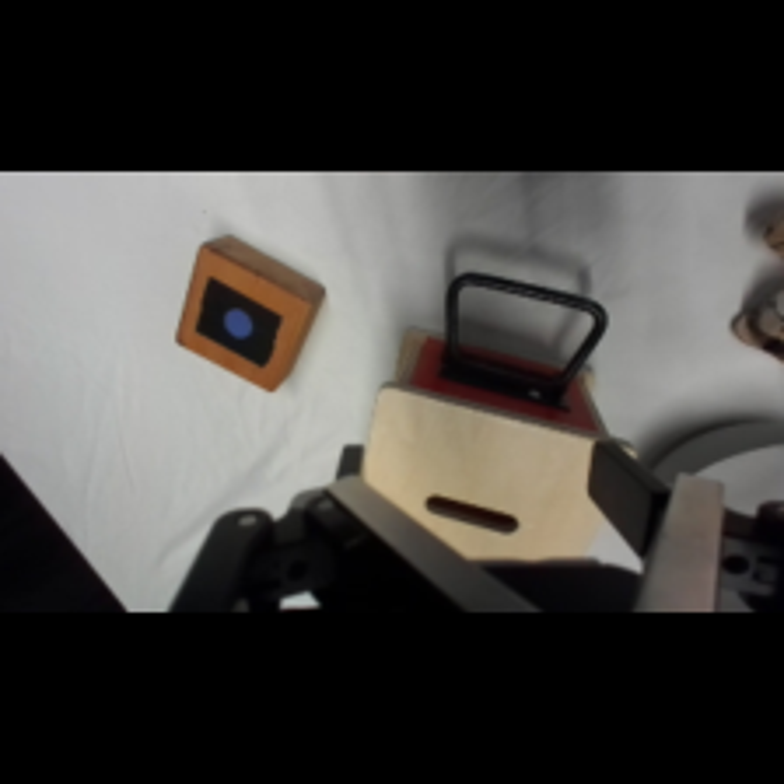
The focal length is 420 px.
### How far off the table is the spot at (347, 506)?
25.6 cm

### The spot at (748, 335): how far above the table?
1.9 cm

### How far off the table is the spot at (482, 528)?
11.5 cm

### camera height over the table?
32.9 cm

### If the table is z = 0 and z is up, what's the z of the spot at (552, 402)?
7.1 cm

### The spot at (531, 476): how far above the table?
11.2 cm

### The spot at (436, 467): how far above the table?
11.3 cm

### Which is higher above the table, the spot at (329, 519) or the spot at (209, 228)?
the spot at (329, 519)

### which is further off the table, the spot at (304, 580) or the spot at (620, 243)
the spot at (304, 580)

